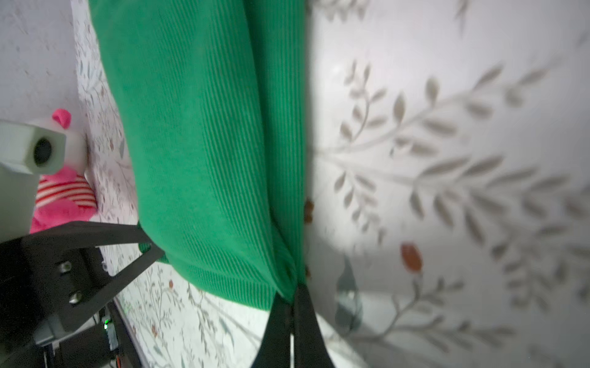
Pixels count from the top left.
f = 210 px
**Question:** Would you say point (x=169, y=331) or point (x=306, y=291) is farther from the camera?
**Answer:** point (x=169, y=331)

**Question:** Estimate the distance between the camera and point (x=71, y=60). [metres] Leave out the unit.
**Answer:** 0.437

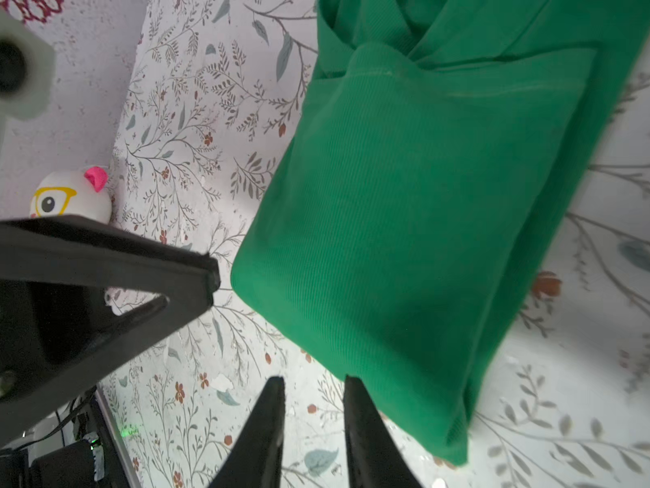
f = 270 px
**Question:** Would you say point (x=288, y=137) or point (x=175, y=108) is farther from the camera?
**Answer:** point (x=175, y=108)

**Question:** Estimate the distance between the camera and point (x=255, y=35). [metres] Leave out the unit.
**Answer:** 0.254

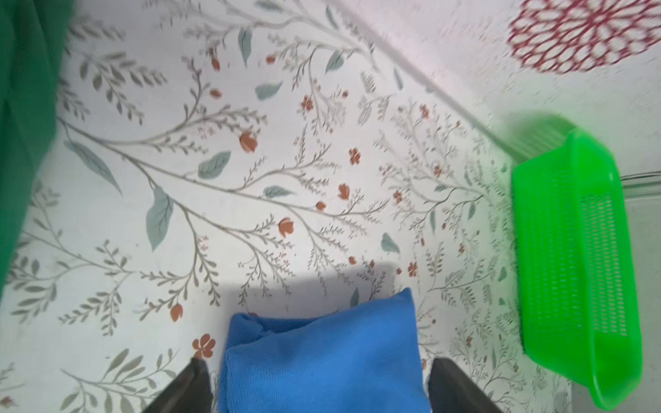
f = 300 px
**Question:** Would you say point (x=578, y=290) or point (x=27, y=65) is farther from the camera?
**Answer:** point (x=578, y=290)

**Question:** Estimate the distance between the camera and point (x=45, y=399). [metres] Leave out the unit.
**Answer:** 0.164

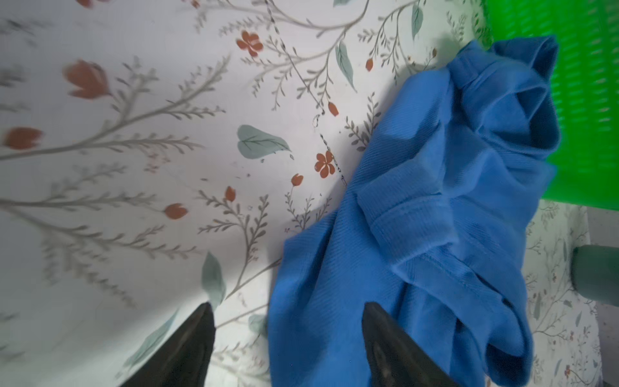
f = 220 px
**Question:** Would you say point (x=353, y=110) or point (x=236, y=38) is farther from the camera?
**Answer:** point (x=353, y=110)

**Question:** Estimate the distance between the camera and point (x=368, y=268). [metres] Leave out the unit.
**Answer:** 0.142

